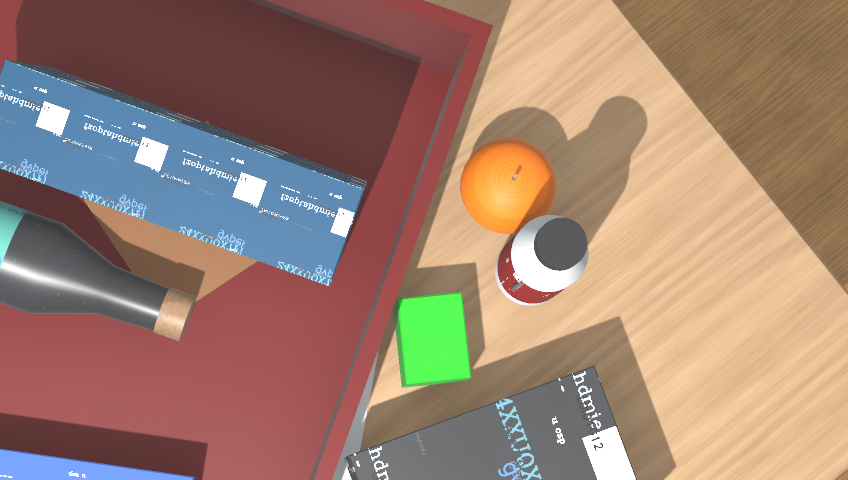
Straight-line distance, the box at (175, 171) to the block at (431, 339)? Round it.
Roughly 0.2 m.
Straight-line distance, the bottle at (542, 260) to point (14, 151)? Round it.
Roughly 0.3 m.
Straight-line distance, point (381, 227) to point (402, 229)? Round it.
Roughly 0.1 m.
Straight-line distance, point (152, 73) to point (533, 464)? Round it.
Roughly 0.4 m.
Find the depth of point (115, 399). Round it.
Roughly 1.3 m.
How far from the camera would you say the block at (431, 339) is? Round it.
Roughly 1.3 m.
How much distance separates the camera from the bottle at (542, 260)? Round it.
Roughly 1.2 m.
